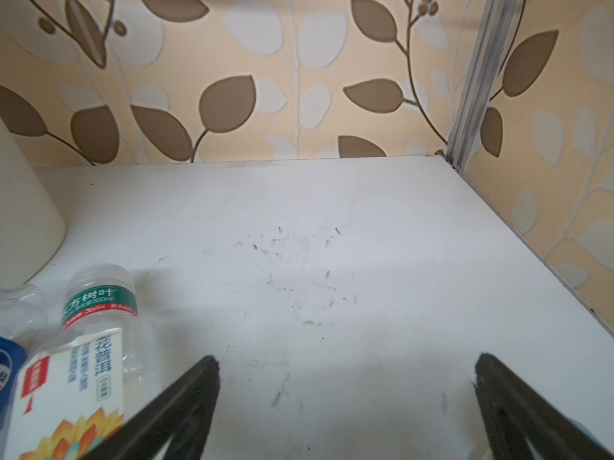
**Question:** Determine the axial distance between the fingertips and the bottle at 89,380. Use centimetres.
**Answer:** About 1.9 centimetres along the axis.

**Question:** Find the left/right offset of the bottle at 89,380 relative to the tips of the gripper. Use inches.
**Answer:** Maybe 5.0 inches to the left.

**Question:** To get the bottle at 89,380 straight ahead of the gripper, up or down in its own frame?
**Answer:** You'd move down.

